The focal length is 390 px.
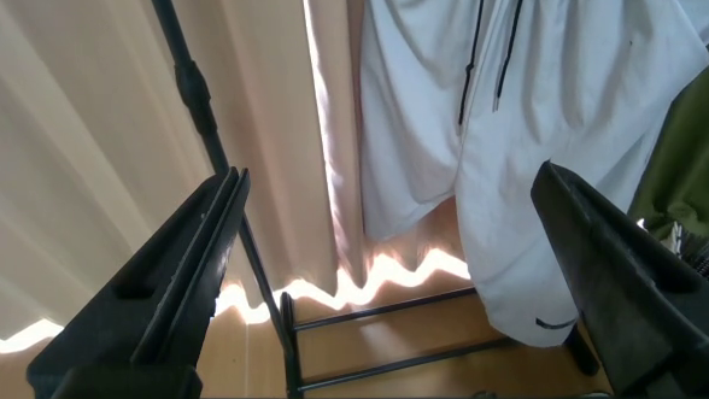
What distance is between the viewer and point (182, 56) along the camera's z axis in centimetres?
38.3

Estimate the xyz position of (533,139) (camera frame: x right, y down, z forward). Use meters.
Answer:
(0.221, -0.075, 0.481)

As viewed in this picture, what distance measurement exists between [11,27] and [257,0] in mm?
307

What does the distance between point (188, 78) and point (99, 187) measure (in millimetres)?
485

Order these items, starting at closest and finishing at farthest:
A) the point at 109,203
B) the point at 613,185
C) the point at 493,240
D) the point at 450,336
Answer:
the point at 613,185, the point at 493,240, the point at 109,203, the point at 450,336

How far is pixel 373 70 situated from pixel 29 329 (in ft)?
3.975

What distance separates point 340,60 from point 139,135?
369 mm

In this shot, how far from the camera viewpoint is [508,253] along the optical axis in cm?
61.0

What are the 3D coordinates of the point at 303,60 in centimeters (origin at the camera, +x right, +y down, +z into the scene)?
(-8.0, -21.3, 59.6)

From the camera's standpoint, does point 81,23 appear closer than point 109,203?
Yes

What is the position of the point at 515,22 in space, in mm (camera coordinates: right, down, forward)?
(170, -189, 409)

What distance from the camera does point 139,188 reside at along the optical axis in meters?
0.731

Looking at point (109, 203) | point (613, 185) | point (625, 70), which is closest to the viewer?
point (625, 70)

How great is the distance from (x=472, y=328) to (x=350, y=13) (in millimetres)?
816

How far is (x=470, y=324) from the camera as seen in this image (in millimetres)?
1018

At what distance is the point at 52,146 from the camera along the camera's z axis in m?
0.678

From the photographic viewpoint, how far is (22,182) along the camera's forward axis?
0.711 m

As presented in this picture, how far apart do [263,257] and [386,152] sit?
1.491 feet

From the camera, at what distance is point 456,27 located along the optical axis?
0.471 m

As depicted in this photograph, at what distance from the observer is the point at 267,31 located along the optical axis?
1.883 ft

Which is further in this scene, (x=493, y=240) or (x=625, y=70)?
(x=493, y=240)

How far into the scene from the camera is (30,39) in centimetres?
50.3

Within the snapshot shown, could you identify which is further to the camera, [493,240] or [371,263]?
[371,263]
